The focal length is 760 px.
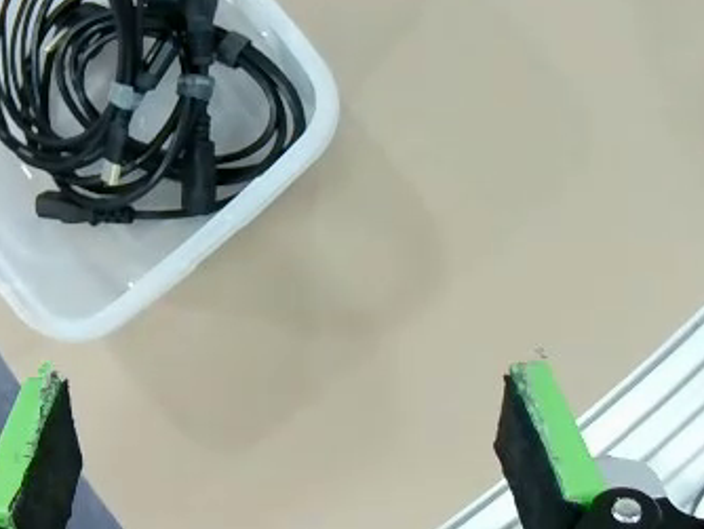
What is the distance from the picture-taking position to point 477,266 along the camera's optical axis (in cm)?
47.6

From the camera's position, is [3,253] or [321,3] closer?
[3,253]

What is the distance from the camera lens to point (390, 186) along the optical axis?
482mm

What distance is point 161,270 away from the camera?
373 millimetres

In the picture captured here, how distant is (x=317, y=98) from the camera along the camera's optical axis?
37.5 centimetres

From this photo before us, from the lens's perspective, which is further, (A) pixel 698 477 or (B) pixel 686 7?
(A) pixel 698 477

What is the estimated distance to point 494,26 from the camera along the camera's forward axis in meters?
0.480

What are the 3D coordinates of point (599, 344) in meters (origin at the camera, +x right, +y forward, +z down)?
(0.157, 0.469, 0.052)

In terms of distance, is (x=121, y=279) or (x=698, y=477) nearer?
(x=121, y=279)

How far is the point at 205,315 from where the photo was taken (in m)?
0.488

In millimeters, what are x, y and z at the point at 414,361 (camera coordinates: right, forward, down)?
(39, 477, 61)

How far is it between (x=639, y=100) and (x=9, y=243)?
0.406 metres

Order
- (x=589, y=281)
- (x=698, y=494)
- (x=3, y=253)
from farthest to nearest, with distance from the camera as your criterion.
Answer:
(x=698, y=494), (x=589, y=281), (x=3, y=253)

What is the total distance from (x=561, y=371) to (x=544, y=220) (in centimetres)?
9.6

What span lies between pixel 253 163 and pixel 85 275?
0.130 meters

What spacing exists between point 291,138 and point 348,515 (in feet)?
0.789

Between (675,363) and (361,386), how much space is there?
0.973ft

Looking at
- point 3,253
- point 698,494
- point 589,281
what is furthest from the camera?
point 698,494

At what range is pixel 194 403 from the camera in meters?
0.486

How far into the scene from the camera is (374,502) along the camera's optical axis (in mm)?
476

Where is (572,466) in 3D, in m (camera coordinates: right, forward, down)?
(0.034, 0.114, 0.032)

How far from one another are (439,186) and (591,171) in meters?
0.099

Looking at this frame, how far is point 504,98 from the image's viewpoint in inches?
18.83
